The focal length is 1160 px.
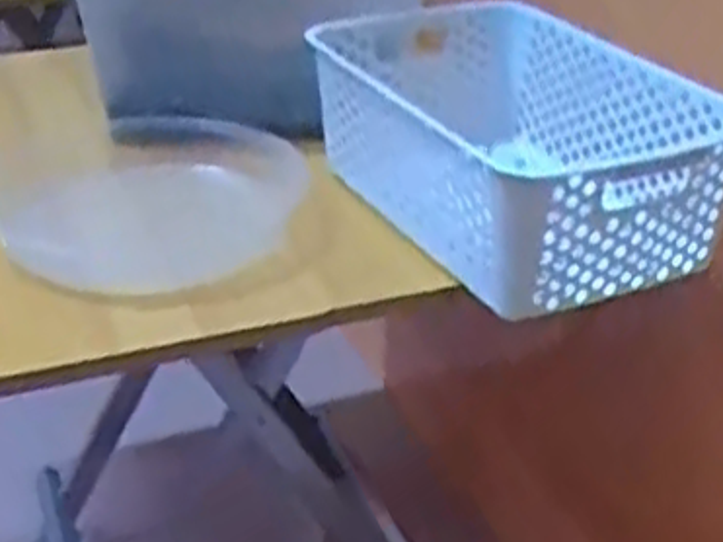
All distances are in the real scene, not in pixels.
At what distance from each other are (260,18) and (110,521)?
589mm

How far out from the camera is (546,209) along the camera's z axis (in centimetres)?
65.9

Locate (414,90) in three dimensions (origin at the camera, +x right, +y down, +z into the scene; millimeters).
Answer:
(43, -148, 948)

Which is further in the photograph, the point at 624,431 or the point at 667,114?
the point at 624,431

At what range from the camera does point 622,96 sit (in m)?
0.853

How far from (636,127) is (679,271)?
13.9cm

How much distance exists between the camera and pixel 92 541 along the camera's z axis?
49.64 inches

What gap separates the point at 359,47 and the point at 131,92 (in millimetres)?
179

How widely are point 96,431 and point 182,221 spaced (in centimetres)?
30.1

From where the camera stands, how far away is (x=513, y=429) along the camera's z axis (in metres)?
1.129

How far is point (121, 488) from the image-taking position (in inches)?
47.80

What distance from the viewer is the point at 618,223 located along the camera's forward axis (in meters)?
0.704

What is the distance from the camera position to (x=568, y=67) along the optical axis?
2.951ft

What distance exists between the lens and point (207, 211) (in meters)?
0.982

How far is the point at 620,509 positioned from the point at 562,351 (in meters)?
0.160

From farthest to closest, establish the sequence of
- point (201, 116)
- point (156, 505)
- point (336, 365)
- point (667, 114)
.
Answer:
point (336, 365), point (156, 505), point (201, 116), point (667, 114)

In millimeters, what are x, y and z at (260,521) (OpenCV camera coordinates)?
(-97, 240, 1110)

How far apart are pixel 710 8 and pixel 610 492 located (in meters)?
0.523

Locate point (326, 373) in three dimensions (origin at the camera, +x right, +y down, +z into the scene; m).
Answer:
(-0.041, 0.120, 1.353)

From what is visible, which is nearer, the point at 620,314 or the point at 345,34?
the point at 345,34

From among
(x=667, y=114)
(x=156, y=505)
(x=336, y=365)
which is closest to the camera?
(x=667, y=114)

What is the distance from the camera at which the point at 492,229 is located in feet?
2.296

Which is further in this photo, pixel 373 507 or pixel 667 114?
pixel 373 507
